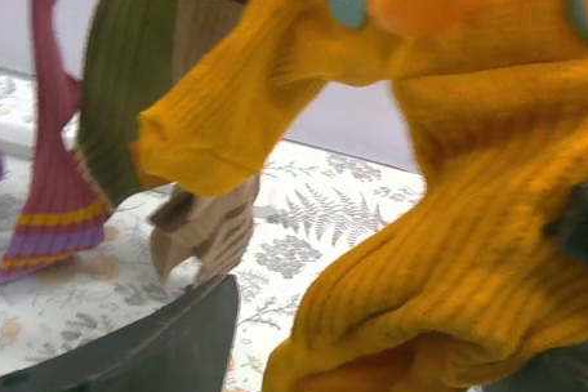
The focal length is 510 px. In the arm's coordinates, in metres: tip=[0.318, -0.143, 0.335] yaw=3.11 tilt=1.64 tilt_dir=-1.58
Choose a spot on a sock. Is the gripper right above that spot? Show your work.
Sock: pixel (519, 114)
Where the gripper would land: below the picture
Offset right in the picture ≈ 0.000 m
Offset up in the picture ≈ -0.017 m, after correcting for the viewing angle (in raw pixels, the point is above the landing spot)
Picture right, in the arm's axes = (cos(yaw), sin(yaw)) = (cos(3.11), sin(3.11)) = (-1.000, 0.032)
Picture up, in the arm's axes = (-sin(yaw), cos(yaw)) = (-0.032, -1.000)
Move = offset right × picture right + offset up × picture up = 0.000 × (-1.000, 0.032) + (-0.017) × (-0.032, -1.000) = (0.001, 0.017) m
Goal = tip + move = (0.318, -0.143) + (0.001, 0.017) = (0.319, -0.126) m
Distance to move = √(0.001² + 0.017²) = 0.017 m
Lined up (within 0.02 m)? 0.017 < 0.02, so yes
